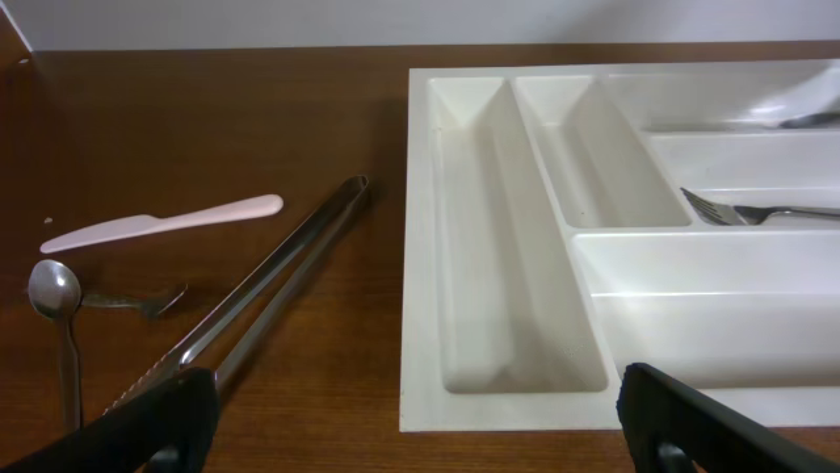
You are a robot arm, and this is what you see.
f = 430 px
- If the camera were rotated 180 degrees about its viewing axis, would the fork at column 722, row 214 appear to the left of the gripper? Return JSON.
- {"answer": "yes"}
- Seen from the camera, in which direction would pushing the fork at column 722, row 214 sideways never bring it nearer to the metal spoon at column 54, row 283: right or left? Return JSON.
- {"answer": "right"}
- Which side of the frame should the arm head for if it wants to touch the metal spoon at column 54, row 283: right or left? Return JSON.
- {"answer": "left"}
